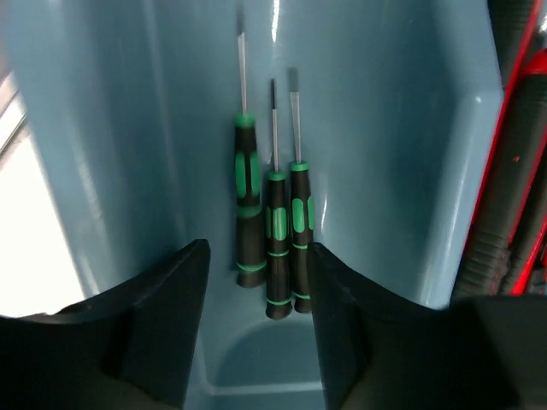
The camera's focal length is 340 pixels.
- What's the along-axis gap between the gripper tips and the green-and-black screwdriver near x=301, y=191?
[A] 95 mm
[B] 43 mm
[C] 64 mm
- [B]
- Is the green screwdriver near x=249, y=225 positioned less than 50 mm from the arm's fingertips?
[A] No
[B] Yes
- [B]
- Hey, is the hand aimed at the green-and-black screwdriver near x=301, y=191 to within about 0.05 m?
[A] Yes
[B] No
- [A]
